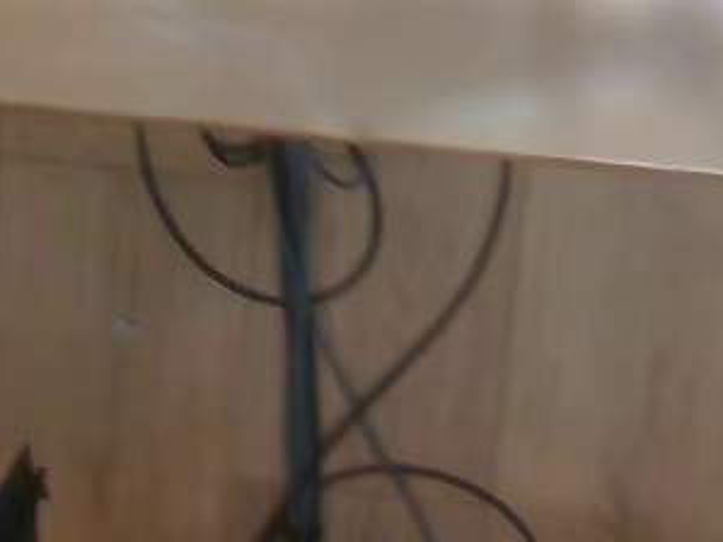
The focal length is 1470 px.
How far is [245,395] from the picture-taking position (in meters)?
0.333

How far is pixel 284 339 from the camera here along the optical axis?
0.330 meters

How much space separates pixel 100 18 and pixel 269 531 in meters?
0.120

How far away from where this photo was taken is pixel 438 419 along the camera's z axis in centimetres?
33.0

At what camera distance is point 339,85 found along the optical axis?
319 mm

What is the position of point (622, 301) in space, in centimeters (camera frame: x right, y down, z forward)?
(5.7, 0.7, 32.1)

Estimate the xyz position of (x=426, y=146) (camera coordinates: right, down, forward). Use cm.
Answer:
(1.4, -2.7, 32.0)

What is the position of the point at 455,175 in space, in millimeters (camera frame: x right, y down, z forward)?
(21, -21, 323)

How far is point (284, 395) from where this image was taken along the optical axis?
33.2 centimetres

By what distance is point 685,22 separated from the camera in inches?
12.14

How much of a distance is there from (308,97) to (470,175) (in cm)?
3.9

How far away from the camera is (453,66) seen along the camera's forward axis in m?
0.316

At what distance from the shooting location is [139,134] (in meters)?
0.329

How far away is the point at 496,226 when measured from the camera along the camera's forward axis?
1.054 feet

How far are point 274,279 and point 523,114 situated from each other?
0.216 ft

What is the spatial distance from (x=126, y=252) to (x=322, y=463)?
0.064m

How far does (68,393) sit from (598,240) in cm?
12.3

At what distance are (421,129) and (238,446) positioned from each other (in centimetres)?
8.2
